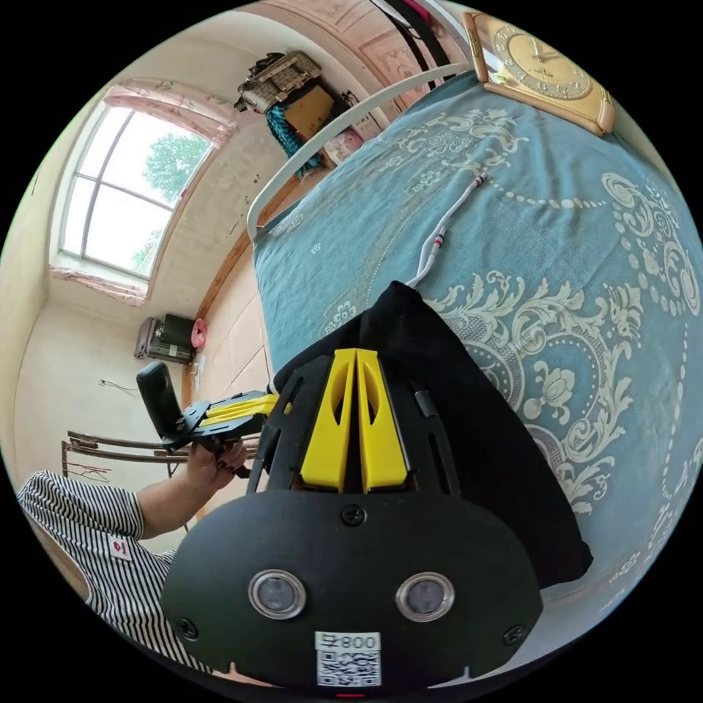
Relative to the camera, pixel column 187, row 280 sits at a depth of 3.1 meters.
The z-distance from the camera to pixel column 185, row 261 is 2.8 meters.
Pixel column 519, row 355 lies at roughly 0.2 meters from the camera.
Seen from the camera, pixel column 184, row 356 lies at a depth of 3.7 meters.
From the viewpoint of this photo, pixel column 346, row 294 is 0.4 meters away.
